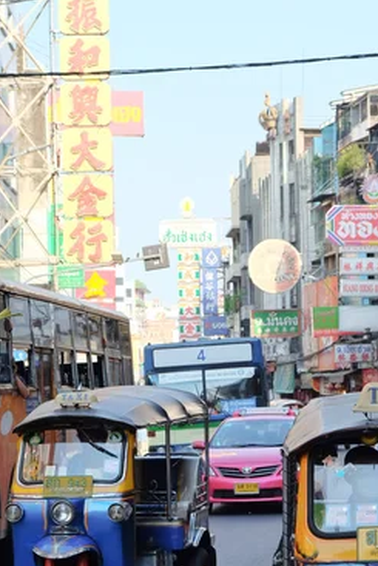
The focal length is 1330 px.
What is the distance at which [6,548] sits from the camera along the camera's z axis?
53.9 ft

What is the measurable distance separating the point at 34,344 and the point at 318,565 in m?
11.5

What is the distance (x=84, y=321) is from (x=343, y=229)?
19.7 metres

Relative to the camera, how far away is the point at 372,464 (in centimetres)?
680

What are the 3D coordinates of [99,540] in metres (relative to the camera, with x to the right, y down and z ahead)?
(-0.72, 2.06, 10.56)

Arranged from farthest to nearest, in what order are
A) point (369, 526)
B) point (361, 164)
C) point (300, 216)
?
point (300, 216), point (361, 164), point (369, 526)

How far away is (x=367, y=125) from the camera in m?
59.4

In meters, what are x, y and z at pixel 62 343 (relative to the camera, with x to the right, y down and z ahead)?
(-1.84, 0.88, 19.35)

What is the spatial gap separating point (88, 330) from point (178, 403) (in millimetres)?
8663

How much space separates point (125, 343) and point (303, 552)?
18420 millimetres

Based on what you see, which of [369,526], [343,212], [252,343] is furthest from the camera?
[343,212]

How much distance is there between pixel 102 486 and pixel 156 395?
1750 mm

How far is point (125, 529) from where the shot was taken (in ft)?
35.0

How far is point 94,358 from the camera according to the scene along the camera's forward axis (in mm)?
21709

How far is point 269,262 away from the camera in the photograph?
180ft

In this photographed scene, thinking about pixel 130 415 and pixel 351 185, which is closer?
pixel 130 415

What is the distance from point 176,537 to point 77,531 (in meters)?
1.05

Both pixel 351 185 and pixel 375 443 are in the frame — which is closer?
pixel 375 443

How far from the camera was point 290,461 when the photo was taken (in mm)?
7302

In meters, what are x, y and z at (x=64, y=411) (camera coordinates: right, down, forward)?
(-1.04, 1.06, 11.03)

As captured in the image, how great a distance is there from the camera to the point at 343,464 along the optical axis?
6.79m

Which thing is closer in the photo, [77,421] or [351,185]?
[77,421]

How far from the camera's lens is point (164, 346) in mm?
30947
